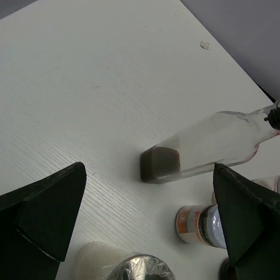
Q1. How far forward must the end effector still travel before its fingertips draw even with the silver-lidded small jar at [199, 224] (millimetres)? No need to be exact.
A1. 36

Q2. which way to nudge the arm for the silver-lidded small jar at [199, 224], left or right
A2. right

